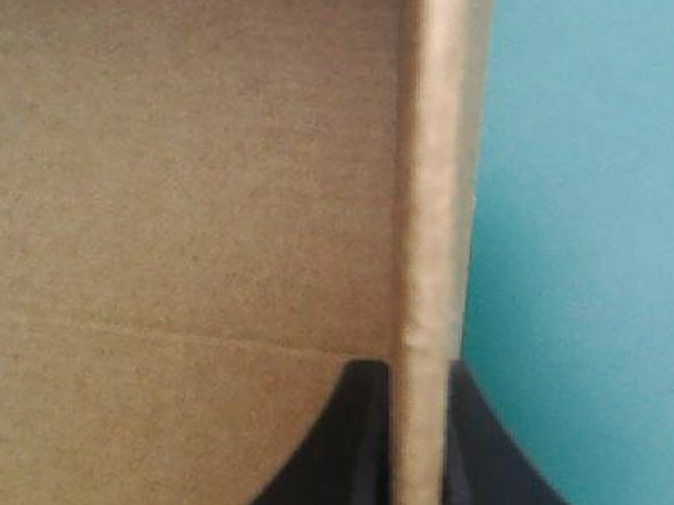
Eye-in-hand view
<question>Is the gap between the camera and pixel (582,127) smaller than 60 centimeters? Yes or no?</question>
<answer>Yes</answer>
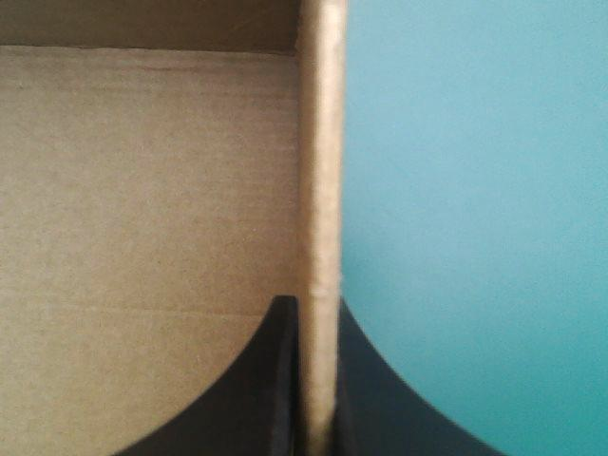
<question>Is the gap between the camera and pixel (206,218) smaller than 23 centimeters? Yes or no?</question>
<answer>Yes</answer>
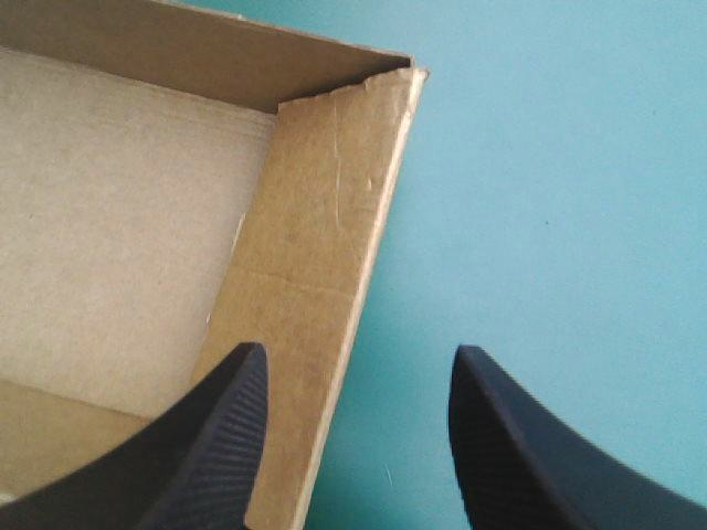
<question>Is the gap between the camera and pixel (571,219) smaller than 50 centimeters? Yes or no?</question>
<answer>Yes</answer>
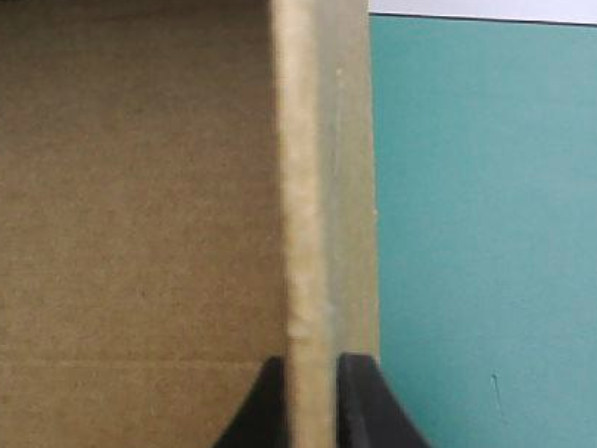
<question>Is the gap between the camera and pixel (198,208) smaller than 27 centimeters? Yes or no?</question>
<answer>Yes</answer>
